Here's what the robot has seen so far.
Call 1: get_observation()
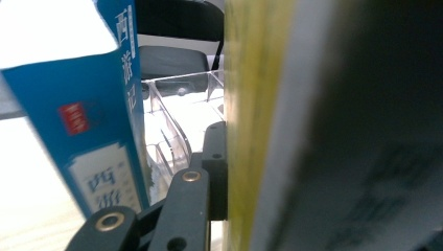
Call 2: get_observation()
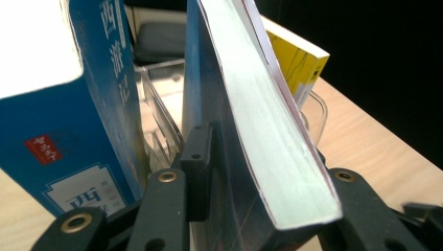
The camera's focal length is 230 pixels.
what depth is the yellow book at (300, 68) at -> I'd say 5.9 in.
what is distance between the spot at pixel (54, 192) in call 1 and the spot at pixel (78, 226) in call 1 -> 2.4 in or so.
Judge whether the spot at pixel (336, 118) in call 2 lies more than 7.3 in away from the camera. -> Yes.
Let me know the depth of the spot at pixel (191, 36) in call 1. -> Approximately 40.1 in.
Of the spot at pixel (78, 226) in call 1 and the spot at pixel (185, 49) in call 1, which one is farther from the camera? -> It's the spot at pixel (185, 49) in call 1.
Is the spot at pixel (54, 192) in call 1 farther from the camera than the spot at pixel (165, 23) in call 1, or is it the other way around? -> I'd go with the spot at pixel (165, 23) in call 1.
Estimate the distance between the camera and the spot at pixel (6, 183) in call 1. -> About 11.3 in from the camera.
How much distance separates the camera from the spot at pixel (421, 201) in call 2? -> Its depth is about 13.8 in.
